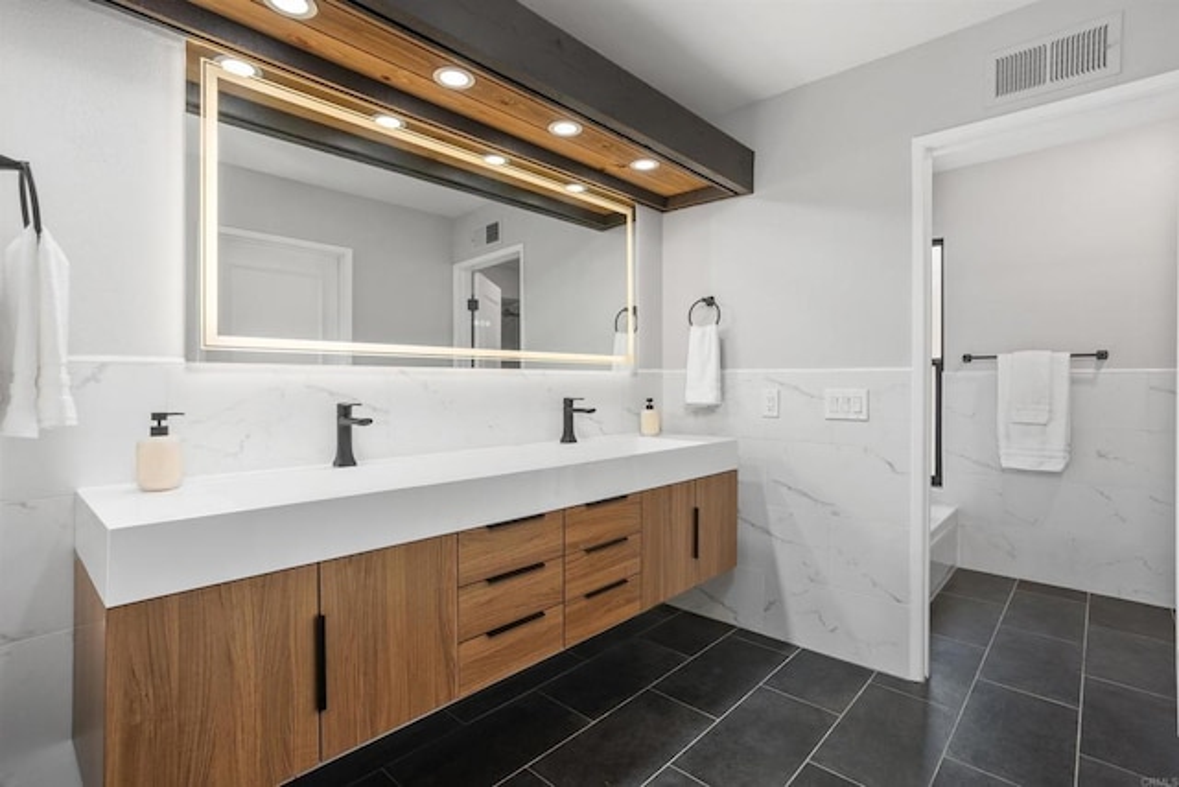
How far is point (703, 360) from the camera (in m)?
2.64
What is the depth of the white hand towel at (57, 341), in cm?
112.1
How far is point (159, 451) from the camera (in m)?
1.34
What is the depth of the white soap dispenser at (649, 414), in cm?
271.1
